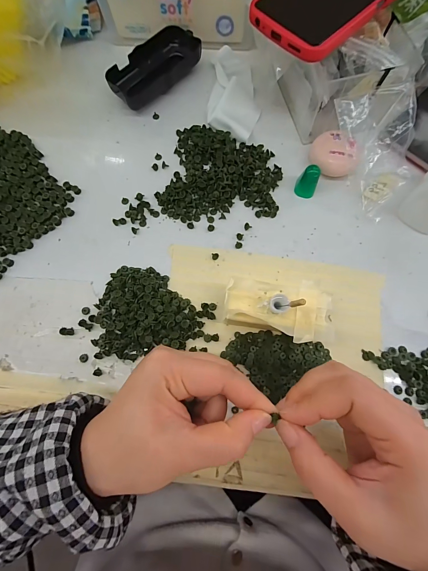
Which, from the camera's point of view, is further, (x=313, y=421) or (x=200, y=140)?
(x=200, y=140)

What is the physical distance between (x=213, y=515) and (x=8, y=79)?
536 millimetres

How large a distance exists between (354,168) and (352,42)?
10.7 centimetres

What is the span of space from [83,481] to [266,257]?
0.214 m

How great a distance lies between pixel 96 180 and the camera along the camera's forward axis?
0.940ft

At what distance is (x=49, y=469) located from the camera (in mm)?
139

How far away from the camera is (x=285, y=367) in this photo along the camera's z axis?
232mm

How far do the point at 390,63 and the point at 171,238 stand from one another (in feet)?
0.810

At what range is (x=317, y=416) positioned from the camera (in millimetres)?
153

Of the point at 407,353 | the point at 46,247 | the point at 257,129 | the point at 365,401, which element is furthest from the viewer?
the point at 257,129

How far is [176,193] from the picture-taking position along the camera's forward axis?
27.2cm

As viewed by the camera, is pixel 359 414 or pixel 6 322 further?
pixel 6 322

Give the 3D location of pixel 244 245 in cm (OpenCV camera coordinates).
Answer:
(3.0, -3.9, 26.6)

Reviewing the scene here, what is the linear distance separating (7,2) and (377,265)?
39.8cm

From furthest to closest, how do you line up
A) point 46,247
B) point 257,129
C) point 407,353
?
point 257,129, point 46,247, point 407,353

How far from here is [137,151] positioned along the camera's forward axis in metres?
0.295

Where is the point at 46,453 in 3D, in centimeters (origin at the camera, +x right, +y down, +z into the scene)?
(-8.8, 8.8, 14.2)

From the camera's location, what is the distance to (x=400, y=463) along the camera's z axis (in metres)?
0.141

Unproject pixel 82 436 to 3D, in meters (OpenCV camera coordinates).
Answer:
(-0.078, 0.089, 0.161)

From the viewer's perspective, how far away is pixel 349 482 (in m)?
0.149

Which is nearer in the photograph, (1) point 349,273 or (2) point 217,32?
(1) point 349,273

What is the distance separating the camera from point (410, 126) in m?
0.250

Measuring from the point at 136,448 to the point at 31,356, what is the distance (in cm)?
15.5
